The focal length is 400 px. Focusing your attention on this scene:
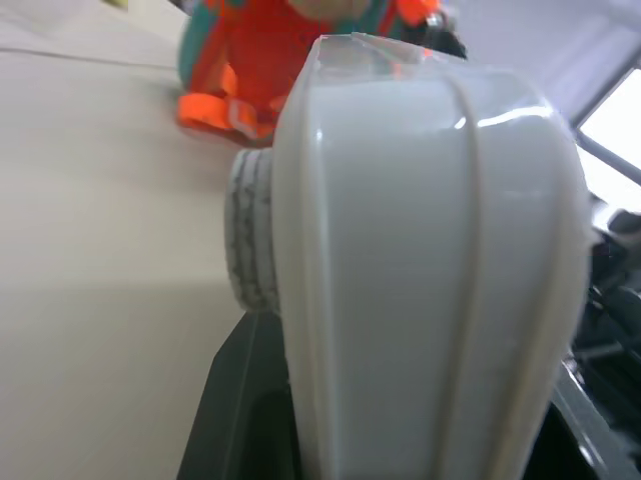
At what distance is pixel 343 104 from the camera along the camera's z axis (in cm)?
5.2

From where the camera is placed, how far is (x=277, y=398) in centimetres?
5.9

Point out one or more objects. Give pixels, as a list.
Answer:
- white box (431,270)

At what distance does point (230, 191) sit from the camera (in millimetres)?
57

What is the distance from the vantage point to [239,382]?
0.197 feet

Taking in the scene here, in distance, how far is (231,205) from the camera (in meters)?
0.057

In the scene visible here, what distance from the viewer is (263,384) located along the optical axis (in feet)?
0.196
